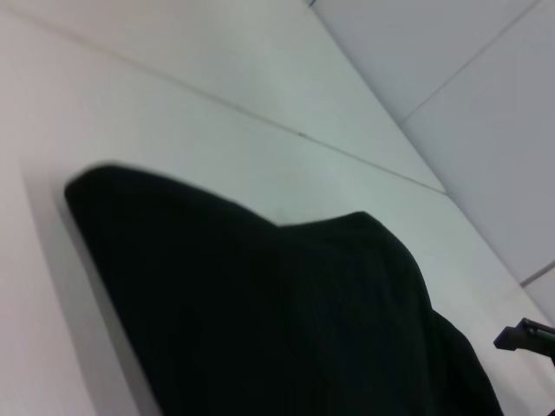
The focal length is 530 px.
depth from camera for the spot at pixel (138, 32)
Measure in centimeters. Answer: Relative to the camera, the spot at pixel (138, 32) sits at a depth of 47.2cm.
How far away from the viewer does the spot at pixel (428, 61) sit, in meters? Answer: From where the picture was taken, the spot at pixel (428, 61) is about 1.055m away.
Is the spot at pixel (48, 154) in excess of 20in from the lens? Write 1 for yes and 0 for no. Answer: 0
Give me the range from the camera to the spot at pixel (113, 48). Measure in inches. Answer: In camera coordinates, the spot at pixel (113, 48) has a depth of 16.5in.
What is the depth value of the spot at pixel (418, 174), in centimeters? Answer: The distance from the camera to the spot at pixel (418, 174) is 91.5cm.
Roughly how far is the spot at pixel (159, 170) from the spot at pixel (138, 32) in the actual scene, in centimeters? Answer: In the real scene, the spot at pixel (159, 170) and the spot at pixel (138, 32) are separated by 18.3cm, point to point.
